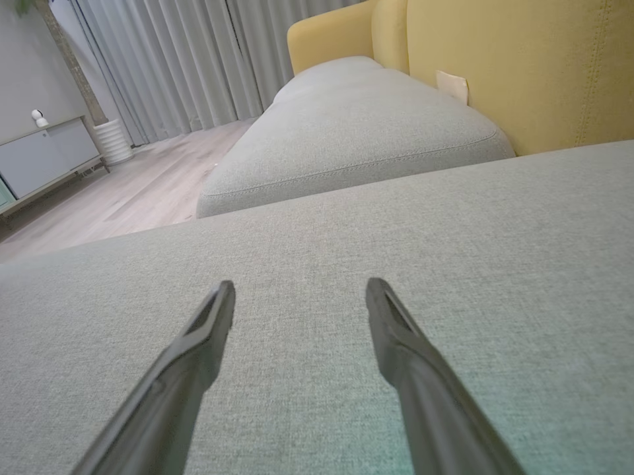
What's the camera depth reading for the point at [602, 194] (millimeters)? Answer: 236
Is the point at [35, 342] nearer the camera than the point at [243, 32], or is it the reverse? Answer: point at [35, 342]
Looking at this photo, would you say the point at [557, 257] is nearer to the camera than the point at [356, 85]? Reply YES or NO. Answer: YES.
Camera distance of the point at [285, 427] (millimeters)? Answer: 126
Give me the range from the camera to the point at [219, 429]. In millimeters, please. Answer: 130
